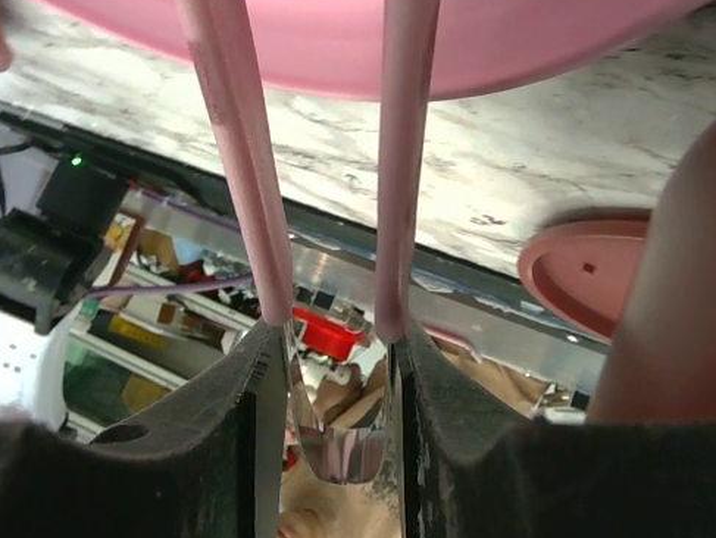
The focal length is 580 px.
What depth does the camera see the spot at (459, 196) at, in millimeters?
247 millimeters.
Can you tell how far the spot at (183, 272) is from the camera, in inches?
94.8 inches.
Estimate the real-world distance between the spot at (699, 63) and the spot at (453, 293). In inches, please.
14.1 inches.
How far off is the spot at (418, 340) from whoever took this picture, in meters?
0.114 meters.
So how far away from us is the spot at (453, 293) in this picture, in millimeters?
464 millimeters.
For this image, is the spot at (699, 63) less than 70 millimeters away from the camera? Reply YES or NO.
NO.
